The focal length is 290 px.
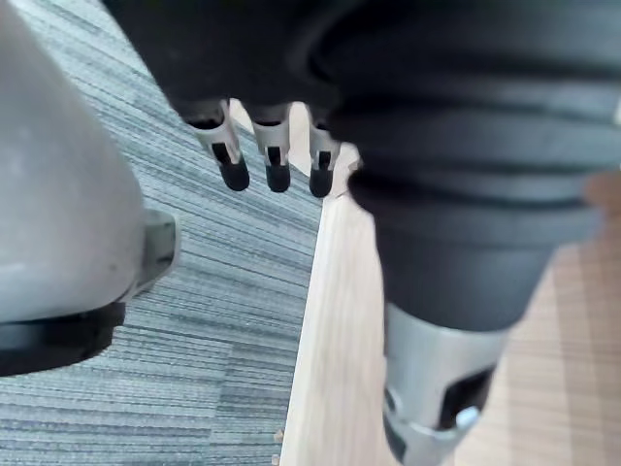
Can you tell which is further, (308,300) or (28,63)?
(308,300)

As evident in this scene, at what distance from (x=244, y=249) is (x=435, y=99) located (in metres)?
0.469

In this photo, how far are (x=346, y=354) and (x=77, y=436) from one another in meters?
0.354

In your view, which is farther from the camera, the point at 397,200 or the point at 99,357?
the point at 99,357

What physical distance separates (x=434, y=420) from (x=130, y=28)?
9.1 centimetres

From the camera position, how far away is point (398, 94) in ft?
0.138

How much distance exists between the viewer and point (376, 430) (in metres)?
0.467

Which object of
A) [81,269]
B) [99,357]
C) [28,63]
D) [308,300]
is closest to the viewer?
[28,63]

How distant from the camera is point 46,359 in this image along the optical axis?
0.106m

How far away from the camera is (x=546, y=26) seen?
3.2cm

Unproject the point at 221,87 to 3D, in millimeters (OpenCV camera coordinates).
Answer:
(-22, -35, 66)

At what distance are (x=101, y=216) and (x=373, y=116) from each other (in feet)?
0.304

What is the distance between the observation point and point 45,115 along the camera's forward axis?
0.066 meters

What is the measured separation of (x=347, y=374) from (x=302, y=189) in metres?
0.343

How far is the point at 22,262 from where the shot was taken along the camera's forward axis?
7.0 centimetres

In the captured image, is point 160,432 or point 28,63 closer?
point 28,63

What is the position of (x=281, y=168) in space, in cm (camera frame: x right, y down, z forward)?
(-2.0, -4.1, 16.5)

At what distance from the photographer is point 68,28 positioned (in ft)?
1.326

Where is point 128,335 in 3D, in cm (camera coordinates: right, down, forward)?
(-24.4, 12.2, 37.7)

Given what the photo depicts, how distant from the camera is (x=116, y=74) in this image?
0.434 m

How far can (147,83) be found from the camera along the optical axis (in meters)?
0.459

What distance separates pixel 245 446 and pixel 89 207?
0.457 metres

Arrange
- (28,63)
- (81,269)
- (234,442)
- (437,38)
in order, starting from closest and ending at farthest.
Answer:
(437,38), (28,63), (81,269), (234,442)
